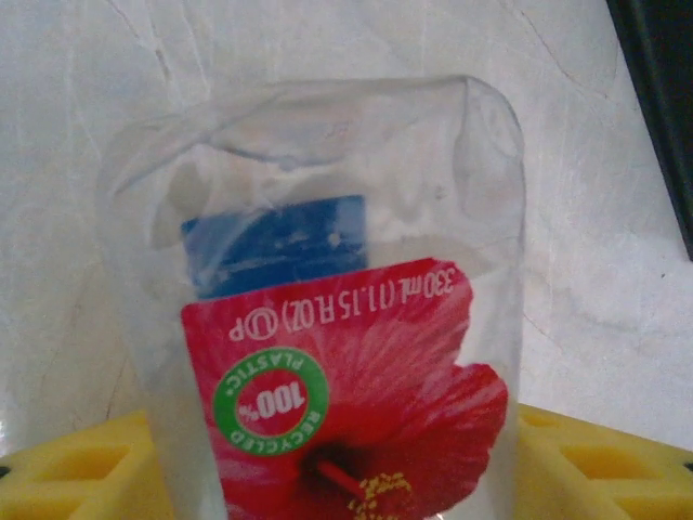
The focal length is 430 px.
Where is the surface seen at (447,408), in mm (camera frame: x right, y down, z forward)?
(17, 24, 68)

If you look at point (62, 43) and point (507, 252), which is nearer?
point (62, 43)

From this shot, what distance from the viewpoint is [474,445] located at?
2.80 inches

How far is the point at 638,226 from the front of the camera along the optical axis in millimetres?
165

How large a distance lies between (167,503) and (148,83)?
0.073m

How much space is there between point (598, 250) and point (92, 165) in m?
0.162

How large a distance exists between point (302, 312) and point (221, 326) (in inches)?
0.44

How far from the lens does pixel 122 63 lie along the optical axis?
0.242 feet

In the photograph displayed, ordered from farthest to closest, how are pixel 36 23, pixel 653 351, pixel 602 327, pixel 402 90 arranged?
pixel 653 351
pixel 602 327
pixel 402 90
pixel 36 23

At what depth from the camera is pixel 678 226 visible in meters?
0.180

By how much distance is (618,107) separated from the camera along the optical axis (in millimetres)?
141

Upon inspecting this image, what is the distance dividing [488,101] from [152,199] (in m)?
0.089

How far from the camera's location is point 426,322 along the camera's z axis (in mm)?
66

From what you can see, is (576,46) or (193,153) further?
(576,46)

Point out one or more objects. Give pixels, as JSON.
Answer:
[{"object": "clear plastic bottle", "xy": [336, 325]}]

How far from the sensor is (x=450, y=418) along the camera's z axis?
0.069 m

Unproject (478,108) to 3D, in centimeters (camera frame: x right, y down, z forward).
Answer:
(3.7, -4.1, 11.2)

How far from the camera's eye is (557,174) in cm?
13.5
